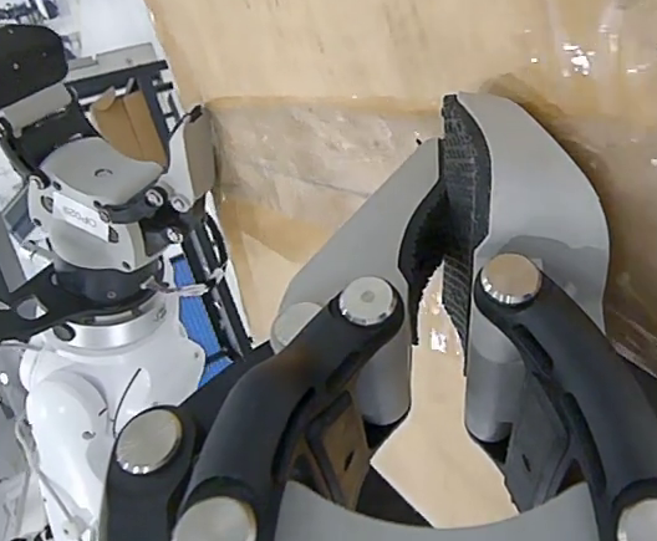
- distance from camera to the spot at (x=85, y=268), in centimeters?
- It's roughly 36.9 centimeters from the lens.
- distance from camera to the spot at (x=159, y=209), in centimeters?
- It's roughly 34.4 centimeters from the lens.
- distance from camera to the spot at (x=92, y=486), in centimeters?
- It's roughly 44.4 centimeters from the lens.
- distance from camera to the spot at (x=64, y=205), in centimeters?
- It's roughly 35.2 centimeters from the lens.
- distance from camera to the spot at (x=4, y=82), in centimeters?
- It's roughly 32.1 centimeters from the lens.
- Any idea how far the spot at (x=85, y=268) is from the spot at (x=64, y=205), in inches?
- My estimate is 1.5 inches.
